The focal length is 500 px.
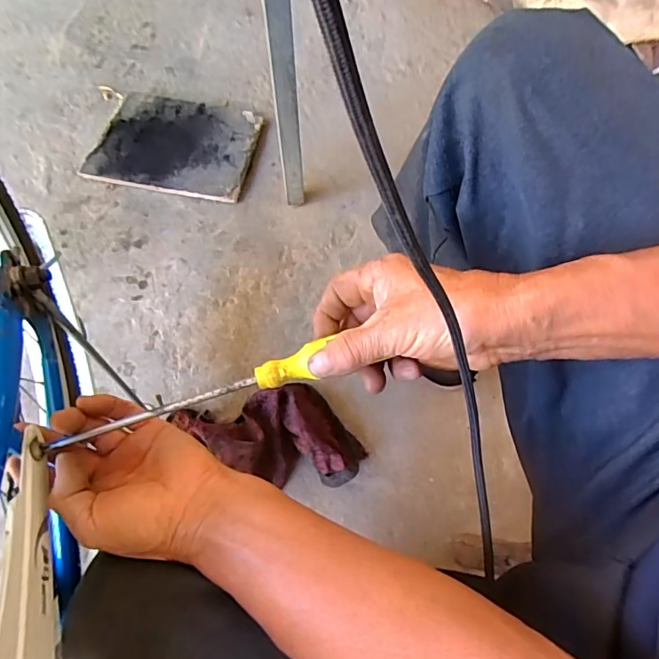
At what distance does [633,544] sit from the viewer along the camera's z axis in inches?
10.72

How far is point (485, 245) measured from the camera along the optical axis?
1.269 ft

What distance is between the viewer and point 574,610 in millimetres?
274

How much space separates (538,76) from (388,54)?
0.850m

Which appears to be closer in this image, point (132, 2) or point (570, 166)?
point (570, 166)

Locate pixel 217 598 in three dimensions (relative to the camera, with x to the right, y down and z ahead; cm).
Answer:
(-6.6, 16.0, 29.1)

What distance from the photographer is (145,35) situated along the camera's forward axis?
1099 millimetres

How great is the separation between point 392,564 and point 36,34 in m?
1.286

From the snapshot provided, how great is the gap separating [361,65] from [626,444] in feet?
3.195

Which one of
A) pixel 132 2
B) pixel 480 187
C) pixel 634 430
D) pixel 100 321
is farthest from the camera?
pixel 132 2

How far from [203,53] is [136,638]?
42.57 inches

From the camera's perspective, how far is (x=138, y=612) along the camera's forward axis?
0.289m

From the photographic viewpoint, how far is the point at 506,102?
13.04 inches

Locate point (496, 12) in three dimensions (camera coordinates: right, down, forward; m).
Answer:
(0.355, -0.662, 1.082)

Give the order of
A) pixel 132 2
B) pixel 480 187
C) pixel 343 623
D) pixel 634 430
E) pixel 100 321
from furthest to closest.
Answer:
1. pixel 132 2
2. pixel 100 321
3. pixel 480 187
4. pixel 634 430
5. pixel 343 623

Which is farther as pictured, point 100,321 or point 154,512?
point 100,321

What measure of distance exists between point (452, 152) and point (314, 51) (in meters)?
0.777

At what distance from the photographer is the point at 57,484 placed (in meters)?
0.316

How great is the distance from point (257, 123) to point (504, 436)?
0.702 m

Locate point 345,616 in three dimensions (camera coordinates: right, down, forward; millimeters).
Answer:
(8, 138, 232)

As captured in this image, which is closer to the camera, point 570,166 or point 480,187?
point 570,166

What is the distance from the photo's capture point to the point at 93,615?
11.72 inches

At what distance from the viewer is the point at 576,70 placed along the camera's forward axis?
1.049 feet
